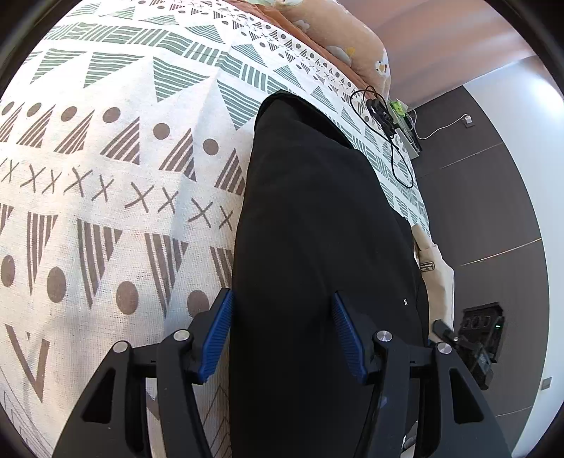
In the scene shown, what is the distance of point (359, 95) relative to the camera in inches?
19.35

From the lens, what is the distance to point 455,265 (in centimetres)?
109.0

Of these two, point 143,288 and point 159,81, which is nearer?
point 143,288

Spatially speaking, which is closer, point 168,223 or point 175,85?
point 168,223

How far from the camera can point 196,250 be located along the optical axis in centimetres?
12.6

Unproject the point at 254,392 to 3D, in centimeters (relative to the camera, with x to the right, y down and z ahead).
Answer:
(-1.4, 8.4, 9.6)

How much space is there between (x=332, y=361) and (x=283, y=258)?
66mm

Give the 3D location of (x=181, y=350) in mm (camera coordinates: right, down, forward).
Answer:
(-36, 41, 66)

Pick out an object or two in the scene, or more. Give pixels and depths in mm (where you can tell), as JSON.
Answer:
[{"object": "black garment", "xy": [317, 247]}, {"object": "charger", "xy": [384, 120], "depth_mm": 535}, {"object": "patterned bedspread", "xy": [106, 159], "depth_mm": 96}]

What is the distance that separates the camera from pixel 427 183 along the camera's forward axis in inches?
51.22

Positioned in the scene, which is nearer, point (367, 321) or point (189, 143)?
point (367, 321)

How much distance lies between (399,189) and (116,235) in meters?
0.528

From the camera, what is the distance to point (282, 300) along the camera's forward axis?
110mm

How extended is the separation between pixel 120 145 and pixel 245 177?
0.333ft

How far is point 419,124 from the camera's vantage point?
1.324m

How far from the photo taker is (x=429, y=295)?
36.4cm

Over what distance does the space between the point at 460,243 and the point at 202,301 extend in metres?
1.575

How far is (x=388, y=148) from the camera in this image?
50.3 centimetres
